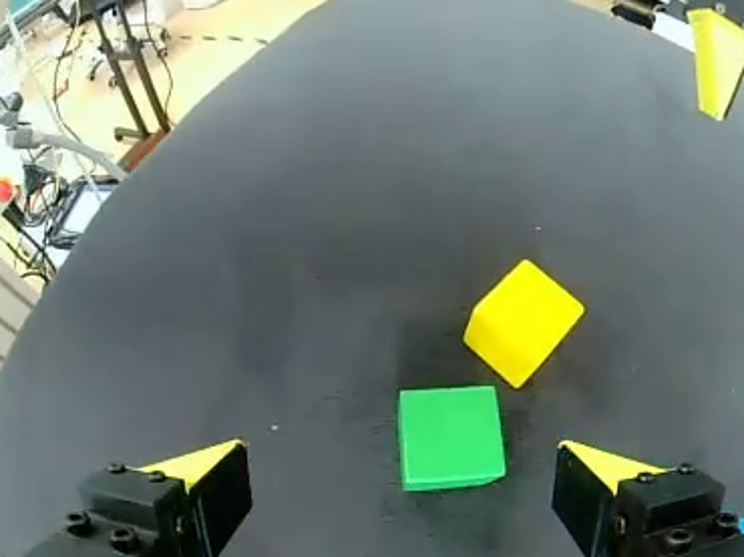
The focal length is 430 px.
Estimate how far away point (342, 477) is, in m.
0.139
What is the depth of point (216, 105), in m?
0.237
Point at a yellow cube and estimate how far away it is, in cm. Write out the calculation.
Location: (523, 322)
Opposite edges: (488, 293), (553, 351)
Span in pixels = sqrt((553 - 488)^2 + (351 - 293)^2) = 87 px
Real span: about 2.9 cm
Depth = focal length * real span / span in pixels = 430 * 2.9 / 87 = 14.3 cm
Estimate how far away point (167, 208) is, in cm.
19.4
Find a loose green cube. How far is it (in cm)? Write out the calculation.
Location: (453, 437)
Opposite edges: (399, 441), (501, 434)
Span in pixels = sqrt((501 - 399)^2 + (441 - 434)^2) = 102 px
Real span: about 3.0 cm
Depth = focal length * real span / span in pixels = 430 * 3.0 / 102 = 12.6 cm
